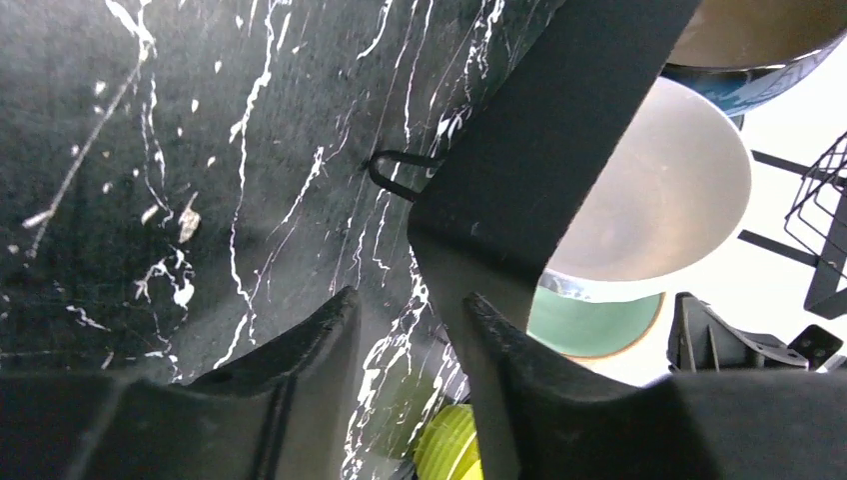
- the dark blue glazed bowl seen at (x=736, y=49) forward separation from the gripper tips along the tool axis (centimeters): 13.5
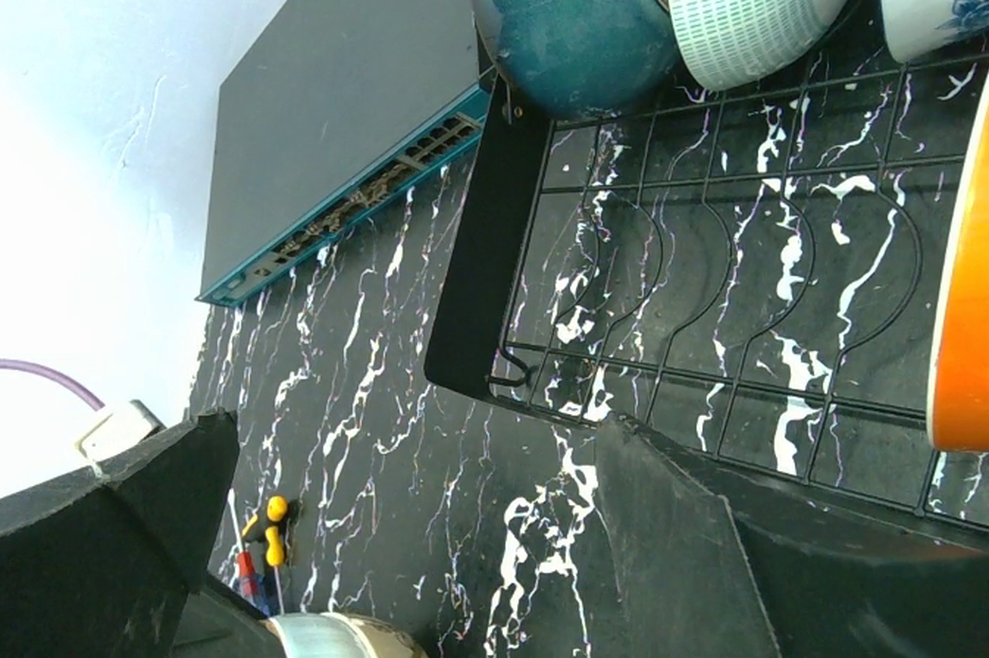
- the dark blue bowl seen at (x=579, y=43) forward separation from the gripper tips along the tool axis (centimeters): 18.7
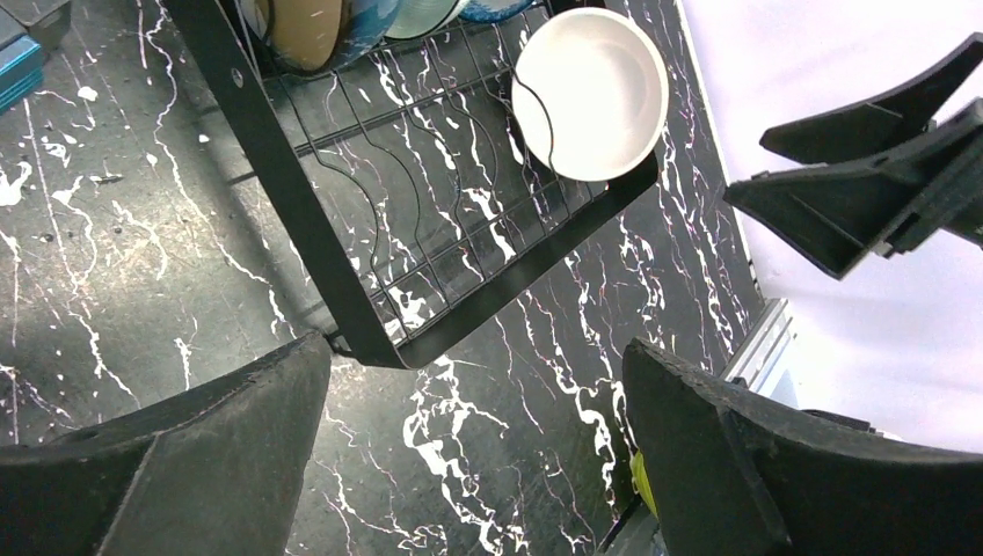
- the rack seen at (x=431, y=219) forward separation from the gripper tips along the tool axis (centimeters): 17.2
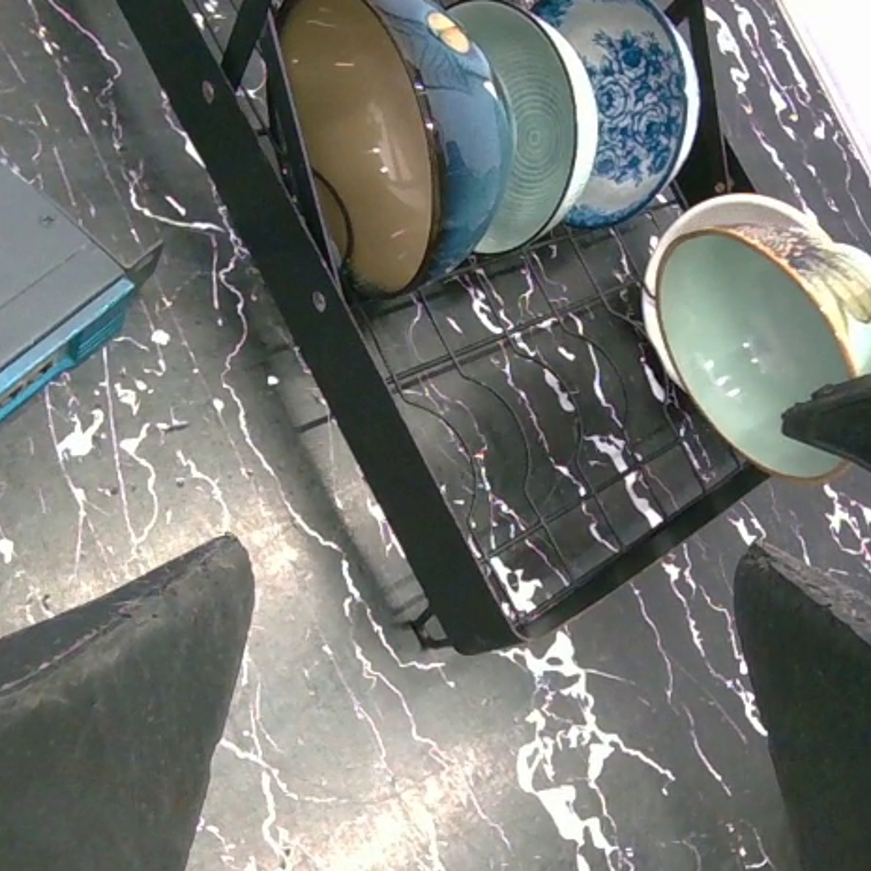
- the dark blue bowl seen at (x=399, y=107) forward separation from the gripper tips along the tool axis (centimeters): 19.6
